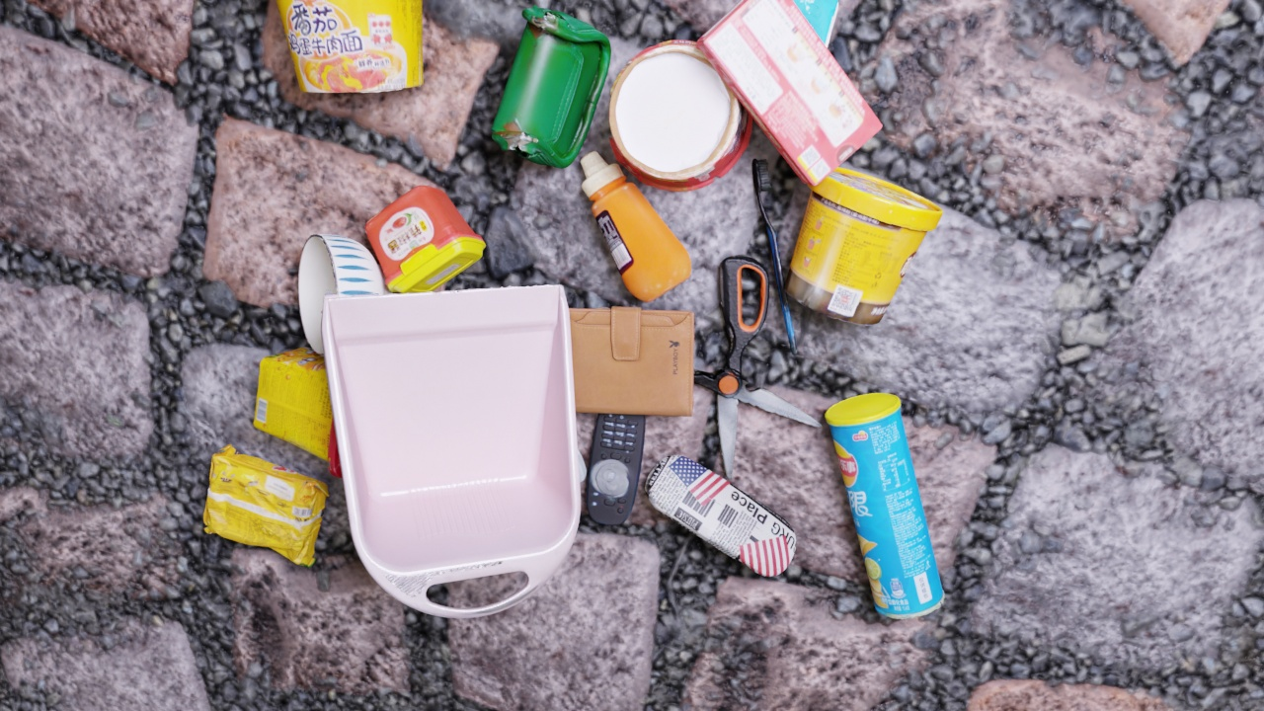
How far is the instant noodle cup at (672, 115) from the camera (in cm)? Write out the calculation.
Opposite edges: (680, 40), (680, 191)
Actual size parallel to the image plane ~ 13.3 cm
Size in pixels = 191 - 40 = 151 px
Focal length ~ 910 px
Distance = focal length * actual size / size in pixels = 910 * 13.3 / 151 = 80.2 cm
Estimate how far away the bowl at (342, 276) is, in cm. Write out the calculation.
Opposite edges: (322, 234), (322, 354)
Actual size parallel to the image plane ~ 11.6 cm
Size in pixels = 354 - 234 = 120 px
Distance = focal length * actual size / size in pixels = 910 * 11.6 / 120 = 88.0 cm
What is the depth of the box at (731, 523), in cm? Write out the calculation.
Opposite edges: (653, 470), (792, 559)
Actual size parallel to the image plane ~ 16.4 cm
Size in pixels = sqrt((792 - 653)**2 + (559 - 470)**2) = 165 px
Distance = focal length * actual size / size in pixels = 910 * 16.4 / 165 = 90.4 cm
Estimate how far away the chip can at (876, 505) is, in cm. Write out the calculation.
Opposite edges: (857, 395), (908, 618)
Actual size parallel to the image plane ~ 22.3 cm
Size in pixels = sqrt((908 - 857)**2 + (618 - 395)**2) = 229 px
Distance = focal length * actual size / size in pixels = 910 * 22.3 / 229 = 88.6 cm
